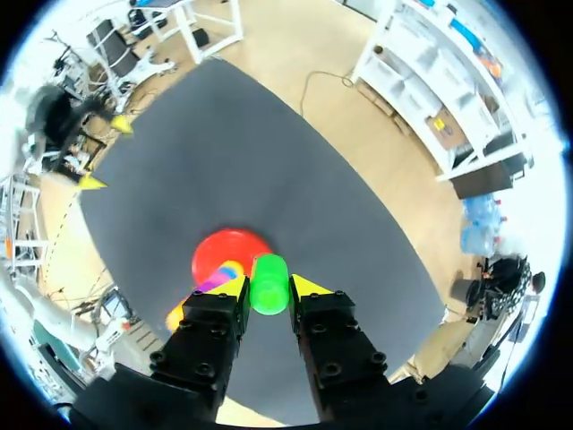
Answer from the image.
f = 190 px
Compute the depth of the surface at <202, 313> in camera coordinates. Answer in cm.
7.2
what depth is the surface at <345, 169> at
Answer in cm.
40.2
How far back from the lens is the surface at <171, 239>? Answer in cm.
38.2
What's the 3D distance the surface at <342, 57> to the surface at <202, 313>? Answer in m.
1.957
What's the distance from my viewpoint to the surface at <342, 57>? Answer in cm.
123.7
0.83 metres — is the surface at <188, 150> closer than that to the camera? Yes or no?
yes
